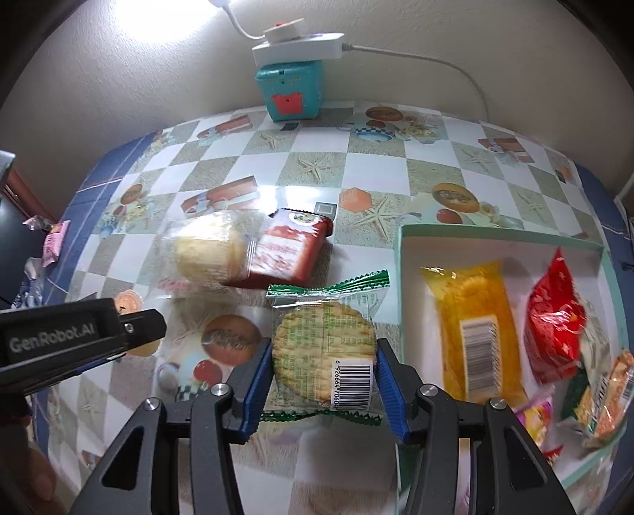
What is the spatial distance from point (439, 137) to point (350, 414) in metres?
0.33

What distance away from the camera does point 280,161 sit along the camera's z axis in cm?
25.1

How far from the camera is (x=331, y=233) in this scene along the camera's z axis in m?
0.19

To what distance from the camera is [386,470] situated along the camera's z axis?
122mm

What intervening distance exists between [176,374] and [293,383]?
0.12 metres

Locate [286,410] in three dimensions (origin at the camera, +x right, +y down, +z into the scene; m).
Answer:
(-0.017, 0.065, 0.108)

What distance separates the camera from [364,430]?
0.14 m

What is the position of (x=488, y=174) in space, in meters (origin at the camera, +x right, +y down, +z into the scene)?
(0.200, -0.126, 0.221)

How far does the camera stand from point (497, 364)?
0.349 feet

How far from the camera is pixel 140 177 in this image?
0.29m

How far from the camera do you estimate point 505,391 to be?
0.10 m

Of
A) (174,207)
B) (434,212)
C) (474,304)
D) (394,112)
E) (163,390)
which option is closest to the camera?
(474,304)

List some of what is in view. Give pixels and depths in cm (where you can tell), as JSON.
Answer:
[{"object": "round cracker pack", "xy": [325, 348], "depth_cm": 10.9}, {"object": "white power strip", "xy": [297, 45]}, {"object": "clear wrapper", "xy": [208, 253]}, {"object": "teal-rimmed box", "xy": [400, 285], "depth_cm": 14.7}, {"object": "yellow pack", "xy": [473, 320], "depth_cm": 12.0}, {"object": "teal toy box", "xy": [289, 93], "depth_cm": 24.6}]

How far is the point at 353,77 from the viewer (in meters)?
0.27

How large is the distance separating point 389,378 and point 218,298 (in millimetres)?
150

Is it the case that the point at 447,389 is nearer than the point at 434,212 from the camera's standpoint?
Yes

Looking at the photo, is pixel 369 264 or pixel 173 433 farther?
pixel 369 264

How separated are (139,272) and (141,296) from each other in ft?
0.10
